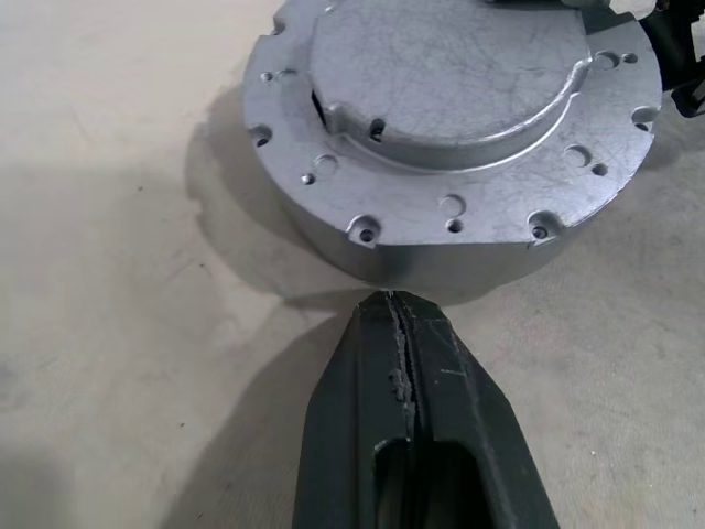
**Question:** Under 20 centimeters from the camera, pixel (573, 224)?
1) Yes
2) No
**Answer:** 1

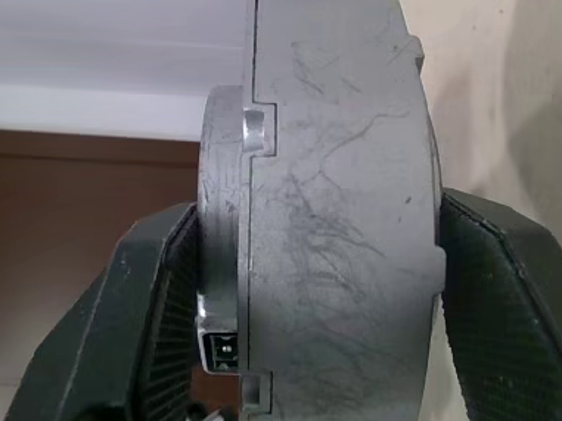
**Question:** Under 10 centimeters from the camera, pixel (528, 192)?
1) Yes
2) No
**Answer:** 2

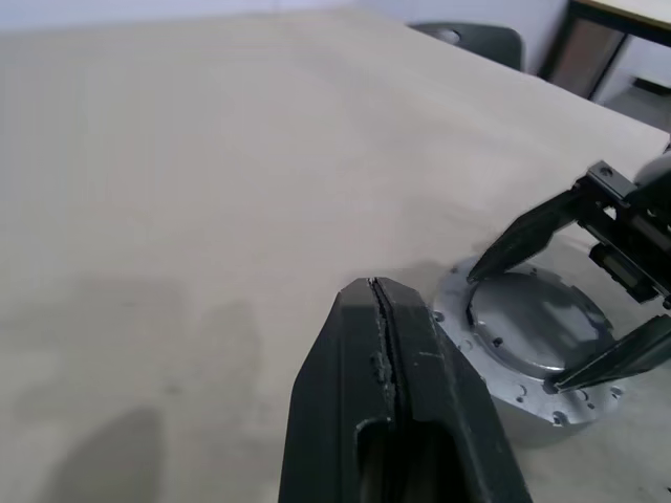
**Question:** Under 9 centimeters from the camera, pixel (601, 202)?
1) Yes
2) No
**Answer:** 2

